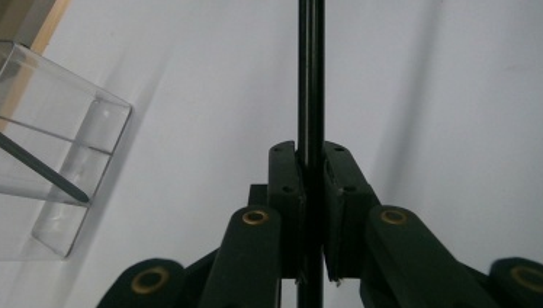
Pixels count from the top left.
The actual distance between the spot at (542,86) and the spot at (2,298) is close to 0.382 meters.
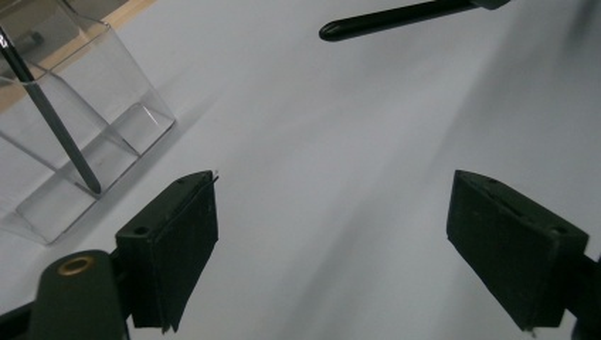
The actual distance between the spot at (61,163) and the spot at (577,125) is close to 0.325 meters.
